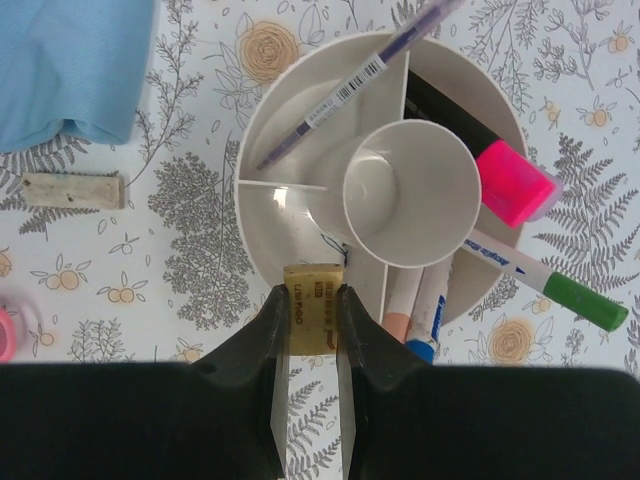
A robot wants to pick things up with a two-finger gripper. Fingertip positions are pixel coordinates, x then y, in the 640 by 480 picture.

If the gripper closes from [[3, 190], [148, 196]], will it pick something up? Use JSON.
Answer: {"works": true}

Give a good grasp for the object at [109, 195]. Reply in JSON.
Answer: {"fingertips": [[16, 188], [136, 191]]}

